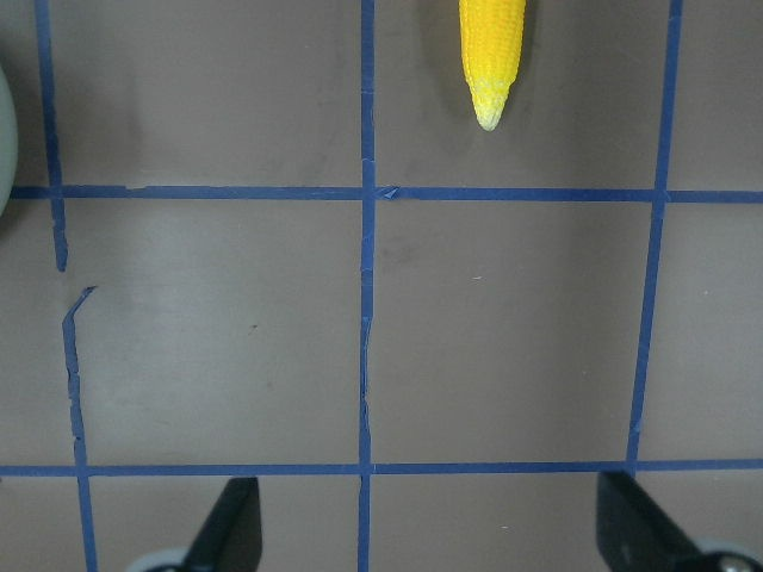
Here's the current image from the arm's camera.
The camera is 44.8 centimeters above the table.
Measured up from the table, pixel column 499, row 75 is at 4.0 centimeters.
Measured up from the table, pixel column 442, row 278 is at 0.0 centimeters.
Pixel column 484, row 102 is 3.3 centimeters above the table.
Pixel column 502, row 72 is 4.0 centimeters above the table.
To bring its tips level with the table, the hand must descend 30.2 centimeters.
